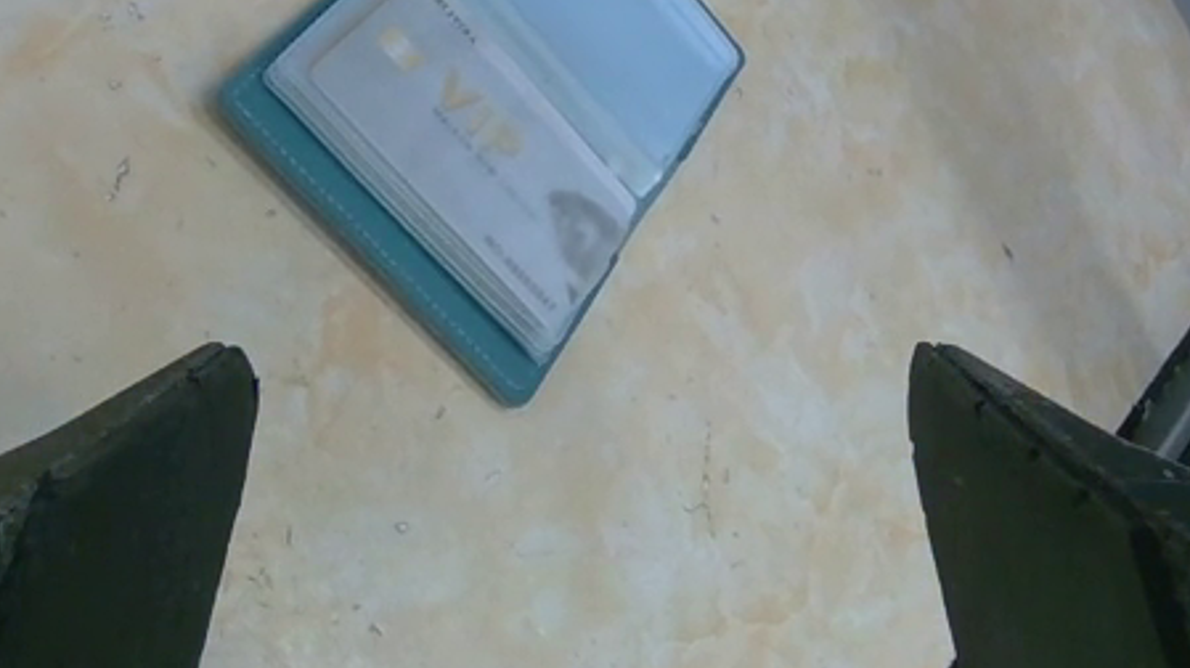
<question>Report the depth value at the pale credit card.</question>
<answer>Approximately 0.283 m</answer>
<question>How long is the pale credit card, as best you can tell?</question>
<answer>Approximately 0.088 m</answer>
